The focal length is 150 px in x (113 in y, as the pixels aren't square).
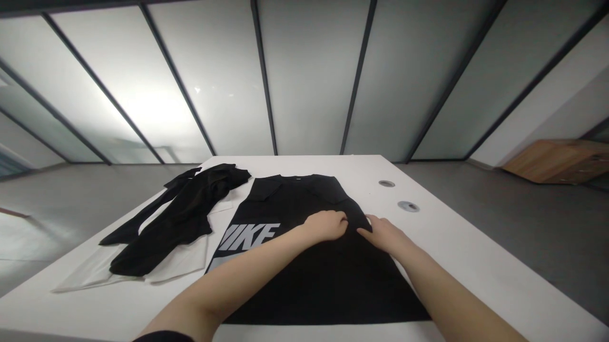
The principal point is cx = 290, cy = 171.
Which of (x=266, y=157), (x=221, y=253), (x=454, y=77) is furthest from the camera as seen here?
(x=454, y=77)

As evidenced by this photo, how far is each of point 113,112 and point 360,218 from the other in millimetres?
3335

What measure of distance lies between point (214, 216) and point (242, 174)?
0.306m

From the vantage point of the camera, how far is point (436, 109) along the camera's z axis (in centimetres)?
185.4

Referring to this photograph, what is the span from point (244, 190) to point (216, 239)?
0.940 ft

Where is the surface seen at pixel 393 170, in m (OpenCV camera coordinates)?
(0.579, -0.011, 0.836)

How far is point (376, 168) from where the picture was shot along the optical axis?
33.36 inches

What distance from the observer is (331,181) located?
0.726 metres

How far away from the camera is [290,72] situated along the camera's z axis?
60.87 inches

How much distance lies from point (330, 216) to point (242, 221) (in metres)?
0.310

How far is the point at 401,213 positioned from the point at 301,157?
694 millimetres

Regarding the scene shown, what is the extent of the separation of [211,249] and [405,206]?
0.694 m

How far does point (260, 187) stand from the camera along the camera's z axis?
2.311ft

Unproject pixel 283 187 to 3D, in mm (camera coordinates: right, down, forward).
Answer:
(-37, 95, 693)

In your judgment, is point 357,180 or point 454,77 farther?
point 454,77

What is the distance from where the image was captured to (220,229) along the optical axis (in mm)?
491

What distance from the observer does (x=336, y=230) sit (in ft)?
1.161

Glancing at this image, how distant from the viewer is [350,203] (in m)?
0.574

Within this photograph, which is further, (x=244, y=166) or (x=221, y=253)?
(x=244, y=166)

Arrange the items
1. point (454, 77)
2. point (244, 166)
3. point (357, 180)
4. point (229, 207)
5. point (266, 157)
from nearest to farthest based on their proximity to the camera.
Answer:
1. point (229, 207)
2. point (357, 180)
3. point (244, 166)
4. point (266, 157)
5. point (454, 77)

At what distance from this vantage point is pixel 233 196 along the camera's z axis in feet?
2.162

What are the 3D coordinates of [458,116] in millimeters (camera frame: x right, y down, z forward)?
(2209, -970, 1947)

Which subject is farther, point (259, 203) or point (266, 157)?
point (266, 157)
